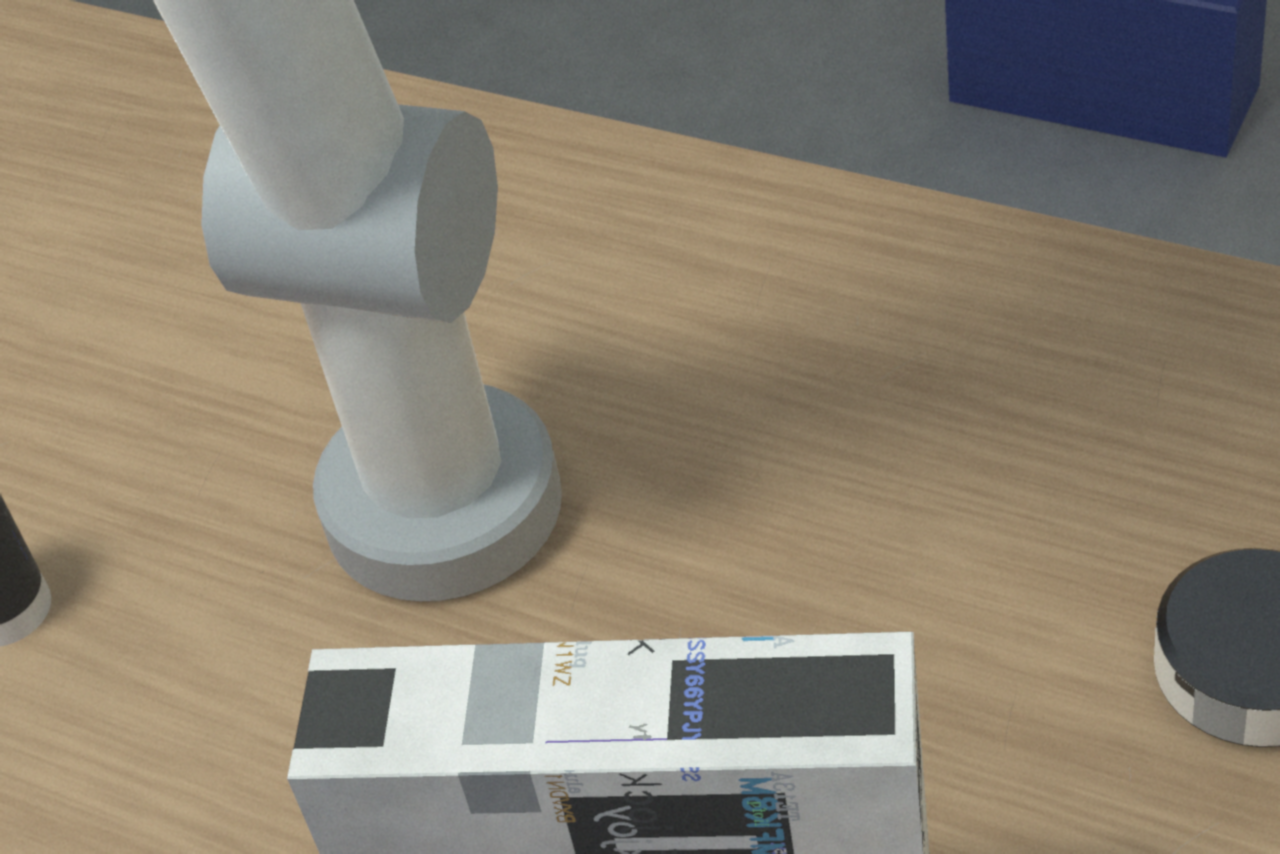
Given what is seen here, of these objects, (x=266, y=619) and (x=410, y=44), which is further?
(x=410, y=44)

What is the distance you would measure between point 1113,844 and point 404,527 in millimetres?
348

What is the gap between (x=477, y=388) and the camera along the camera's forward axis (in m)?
1.042

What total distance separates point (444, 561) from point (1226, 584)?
1.136 feet

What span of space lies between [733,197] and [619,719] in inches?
18.92

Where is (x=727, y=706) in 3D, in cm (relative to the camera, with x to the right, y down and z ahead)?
(3.1, 9.9, 81.7)

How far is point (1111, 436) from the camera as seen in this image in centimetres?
109.2

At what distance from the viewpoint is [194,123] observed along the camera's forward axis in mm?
1344

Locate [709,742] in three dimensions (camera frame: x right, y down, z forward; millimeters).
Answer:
(24, 110, 808)

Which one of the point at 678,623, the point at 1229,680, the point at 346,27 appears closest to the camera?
the point at 346,27

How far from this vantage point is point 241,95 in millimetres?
859

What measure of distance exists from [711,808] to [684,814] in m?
0.011

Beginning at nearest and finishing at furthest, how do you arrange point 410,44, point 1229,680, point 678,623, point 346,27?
point 346,27 → point 1229,680 → point 678,623 → point 410,44

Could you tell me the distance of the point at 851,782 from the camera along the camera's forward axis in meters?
0.802

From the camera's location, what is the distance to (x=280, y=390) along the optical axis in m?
1.186

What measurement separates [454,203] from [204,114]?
1.463 feet

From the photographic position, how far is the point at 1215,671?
95.3cm

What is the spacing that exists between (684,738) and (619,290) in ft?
1.419

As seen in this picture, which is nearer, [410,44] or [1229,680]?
[1229,680]

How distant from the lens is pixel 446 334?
3.281 feet

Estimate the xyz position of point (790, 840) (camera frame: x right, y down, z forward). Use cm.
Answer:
(5.4, 14.9, 83.2)

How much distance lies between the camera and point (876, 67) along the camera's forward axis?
2671 millimetres

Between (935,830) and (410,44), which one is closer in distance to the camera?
(935,830)
